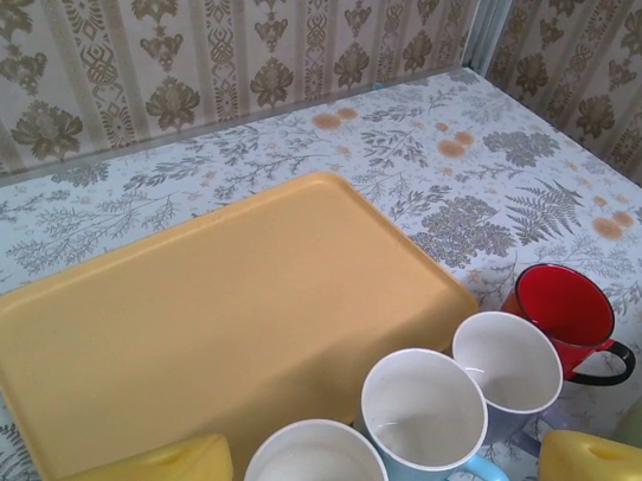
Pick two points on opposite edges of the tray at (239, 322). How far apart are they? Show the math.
Actual size ≈ 38.5 cm
Edges: (25, 440), (444, 271)
Size in pixels = √((444 - 25)² + (440 - 271)²) = 452 px
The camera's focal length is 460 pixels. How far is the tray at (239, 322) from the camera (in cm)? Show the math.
Distance from the camera = focal length × actual size / size in pixels = 460 × 38.5 / 452 = 39.2 cm
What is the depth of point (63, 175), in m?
0.50
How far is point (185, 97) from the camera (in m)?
0.58
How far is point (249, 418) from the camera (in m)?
0.37
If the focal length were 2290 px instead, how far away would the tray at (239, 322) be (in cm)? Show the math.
Distance from the camera = focal length × actual size / size in pixels = 2290 × 38.5 / 452 = 195.1 cm
